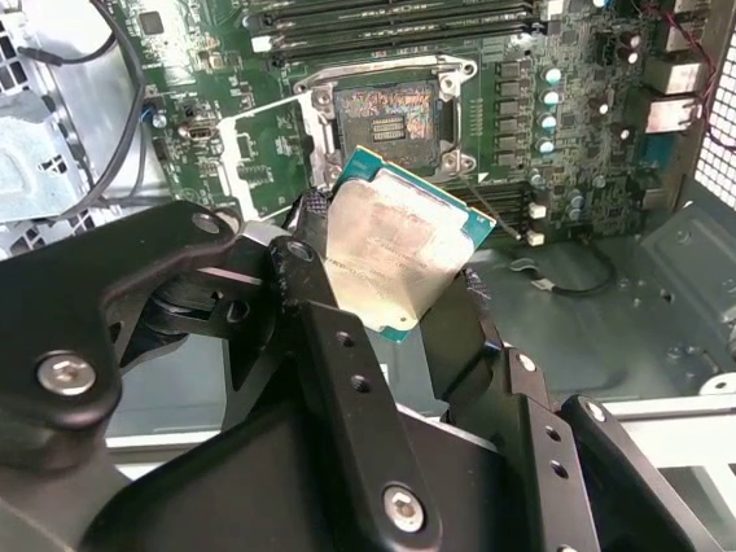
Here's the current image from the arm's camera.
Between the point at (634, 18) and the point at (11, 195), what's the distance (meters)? 0.325
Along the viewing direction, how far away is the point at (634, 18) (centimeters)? 27.2
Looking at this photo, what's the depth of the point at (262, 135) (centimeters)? 30.8
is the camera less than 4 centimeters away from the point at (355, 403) Nope.
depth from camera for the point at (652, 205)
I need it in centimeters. 30.9
